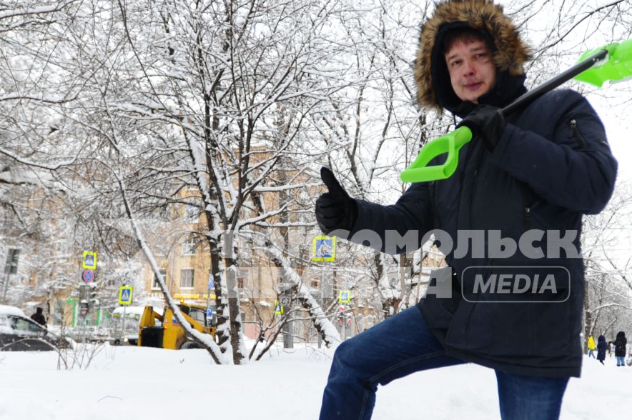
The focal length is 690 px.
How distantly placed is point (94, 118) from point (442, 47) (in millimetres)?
6831

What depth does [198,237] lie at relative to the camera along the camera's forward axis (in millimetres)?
10266

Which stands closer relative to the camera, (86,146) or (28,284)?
(86,146)

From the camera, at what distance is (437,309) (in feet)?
7.67

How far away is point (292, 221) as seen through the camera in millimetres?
11664

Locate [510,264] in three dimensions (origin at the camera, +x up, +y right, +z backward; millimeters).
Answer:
(-180, 634, -2192)

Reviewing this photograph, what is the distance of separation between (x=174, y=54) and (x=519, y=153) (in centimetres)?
726

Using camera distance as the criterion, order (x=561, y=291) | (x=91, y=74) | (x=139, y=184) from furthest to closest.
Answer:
(x=139, y=184) → (x=91, y=74) → (x=561, y=291)

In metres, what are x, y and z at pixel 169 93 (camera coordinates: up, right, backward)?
(1.40, -1.75, -8.75)

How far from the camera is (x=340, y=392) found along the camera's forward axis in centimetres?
239

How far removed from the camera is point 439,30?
2725 mm

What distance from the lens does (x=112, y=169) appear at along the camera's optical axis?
28.8 feet

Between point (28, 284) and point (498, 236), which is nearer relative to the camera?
point (498, 236)

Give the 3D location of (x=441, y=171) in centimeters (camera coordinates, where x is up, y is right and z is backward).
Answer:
(13, 46, -249)

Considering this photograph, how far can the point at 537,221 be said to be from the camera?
7.28ft

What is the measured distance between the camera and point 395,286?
11610 mm

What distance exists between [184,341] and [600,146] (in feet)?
58.1

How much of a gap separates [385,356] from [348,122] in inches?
365

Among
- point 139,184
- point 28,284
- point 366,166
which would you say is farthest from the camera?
point 28,284

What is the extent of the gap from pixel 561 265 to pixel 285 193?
30.0 feet

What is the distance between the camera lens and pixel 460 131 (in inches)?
93.0

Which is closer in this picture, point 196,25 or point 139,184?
point 196,25

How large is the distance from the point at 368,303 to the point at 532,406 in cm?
1795
